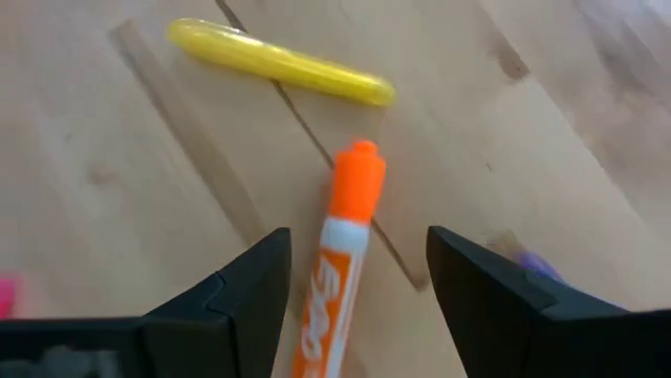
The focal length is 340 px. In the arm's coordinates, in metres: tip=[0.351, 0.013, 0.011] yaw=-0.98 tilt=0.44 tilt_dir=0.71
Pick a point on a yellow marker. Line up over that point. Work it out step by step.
Yellow marker: pixel (215, 42)
Going straight down, the gripper lands at: (365, 240)
Gap right in the image ≈ -0.056 m
Gap up in the image ≈ 0.074 m
Image right, in the arm's axes = (cos(yaw), sin(yaw)) = (cos(-0.98), sin(-0.98)) = (0.557, -0.830)
Image up, in the arm's axes = (-sin(yaw), cos(yaw)) = (0.830, 0.557)
Move = gap right * image right + gap up * image up = -0.056 * (0.557, -0.830) + 0.074 * (0.830, 0.557) = (0.030, 0.088) m
New position = tip + move = (0.351, 0.013) + (0.030, 0.088) = (0.381, 0.101) m
Length of the move = sqrt(0.030^2 + 0.088^2) = 0.093 m
Lined up to begin with (within 0.02 m)? 0.093 >= 0.02, so no
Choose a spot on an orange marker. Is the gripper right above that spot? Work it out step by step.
Orange marker: pixel (360, 164)
Going straight down, the gripper lands at: (365, 240)
Gap right in the image ≈ -0.001 m
Gap up in the image ≈ 0.027 m
Image right, in the arm's axes = (cos(yaw), sin(yaw)) = (cos(-0.98), sin(-0.98)) = (0.557, -0.830)
Image up, in the arm's axes = (-sin(yaw), cos(yaw)) = (0.830, 0.557)
Move = gap right * image right + gap up * image up = -0.001 * (0.557, -0.830) + 0.027 * (0.830, 0.557) = (0.022, 0.016) m
New position = tip + move = (0.351, 0.013) + (0.022, 0.016) = (0.373, 0.029) m
Length of the move = sqrt(0.022^2 + 0.016^2) = 0.027 m
Lined up (within 0.02 m)? 0.027 >= 0.02, so no
